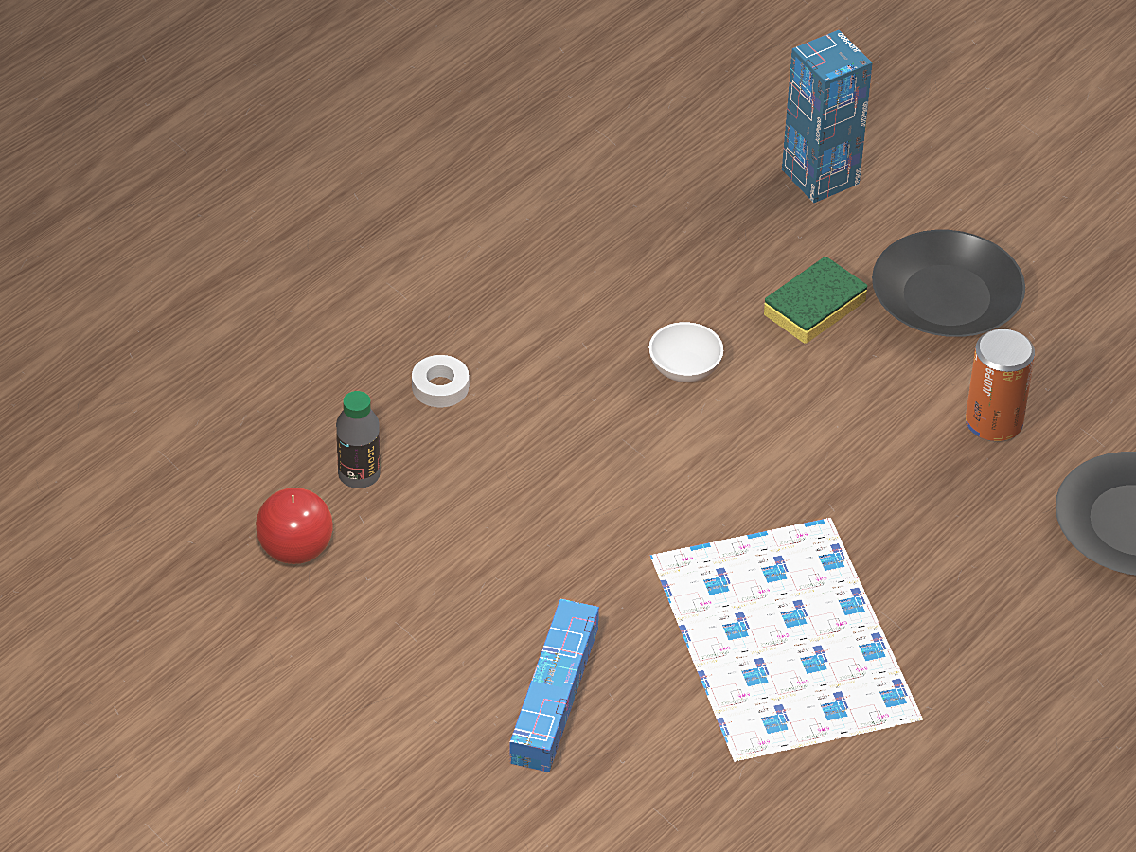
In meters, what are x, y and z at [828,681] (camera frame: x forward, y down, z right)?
(3.852, 0.272, 0.278)

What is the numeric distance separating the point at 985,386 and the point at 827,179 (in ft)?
1.404

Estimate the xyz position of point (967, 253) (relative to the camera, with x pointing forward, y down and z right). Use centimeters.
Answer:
(429.0, -20.5, 47.4)

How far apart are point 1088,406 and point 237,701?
1045 mm

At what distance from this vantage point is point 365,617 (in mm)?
3900

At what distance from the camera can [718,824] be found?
3719 mm

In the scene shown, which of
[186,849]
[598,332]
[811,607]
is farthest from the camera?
[598,332]

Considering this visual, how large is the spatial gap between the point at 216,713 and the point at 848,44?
112.8cm

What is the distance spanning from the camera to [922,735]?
3.804m

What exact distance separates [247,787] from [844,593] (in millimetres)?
690

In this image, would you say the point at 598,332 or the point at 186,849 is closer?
the point at 186,849

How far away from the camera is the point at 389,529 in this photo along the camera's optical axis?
3.988 metres

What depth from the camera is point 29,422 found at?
4088 millimetres

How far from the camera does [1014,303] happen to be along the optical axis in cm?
422.2

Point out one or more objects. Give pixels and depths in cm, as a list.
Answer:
- bottle (358, 442): 397.5 cm
- sponge (815, 299): 421.1 cm

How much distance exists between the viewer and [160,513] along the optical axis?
3.997m

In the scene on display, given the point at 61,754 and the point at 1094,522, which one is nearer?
the point at 61,754

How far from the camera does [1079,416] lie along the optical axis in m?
4.128
